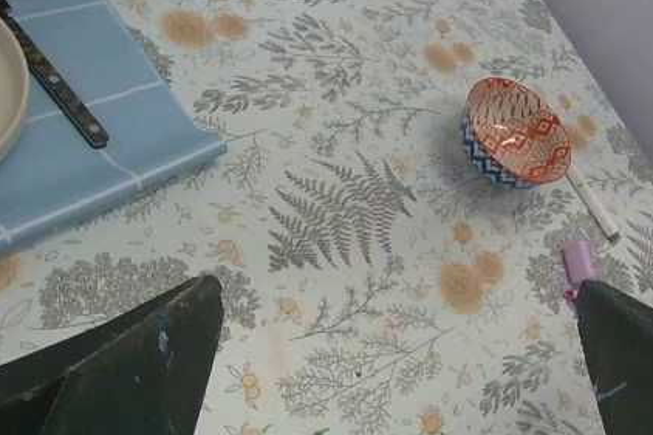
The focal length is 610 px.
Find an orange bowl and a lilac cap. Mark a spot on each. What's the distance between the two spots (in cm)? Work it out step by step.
Orange bowl: pixel (517, 132), depth ≈ 61.1 cm
Lilac cap: pixel (579, 263), depth ≈ 57.4 cm
Gap across the image ≈ 14.0 cm
Depth gap = 61.1 − 57.4 = 3.7 cm
Distance = √(gap across the image² + depth gap²) = √(14.0² + 3.7²) = 14.5 cm
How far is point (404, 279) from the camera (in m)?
0.488
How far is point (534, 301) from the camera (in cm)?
54.6
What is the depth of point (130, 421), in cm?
10.2
